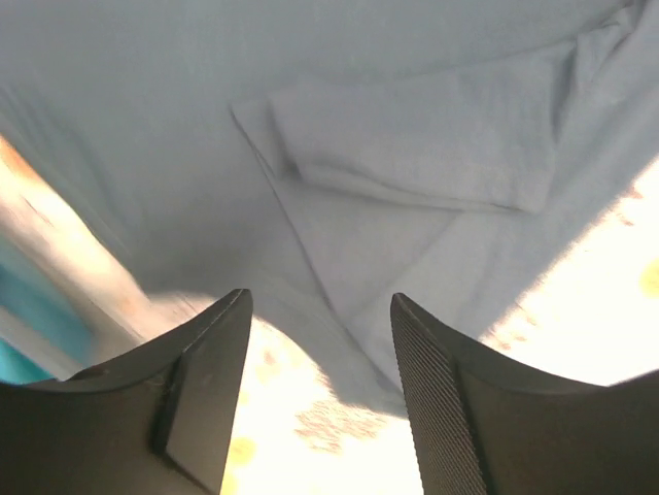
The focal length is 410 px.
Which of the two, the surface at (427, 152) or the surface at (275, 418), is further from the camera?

the surface at (275, 418)

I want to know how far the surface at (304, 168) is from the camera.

238 millimetres

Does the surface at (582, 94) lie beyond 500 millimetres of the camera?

no

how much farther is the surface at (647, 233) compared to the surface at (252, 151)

37 millimetres

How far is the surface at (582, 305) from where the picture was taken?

284 millimetres

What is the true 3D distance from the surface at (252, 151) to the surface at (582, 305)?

250 millimetres

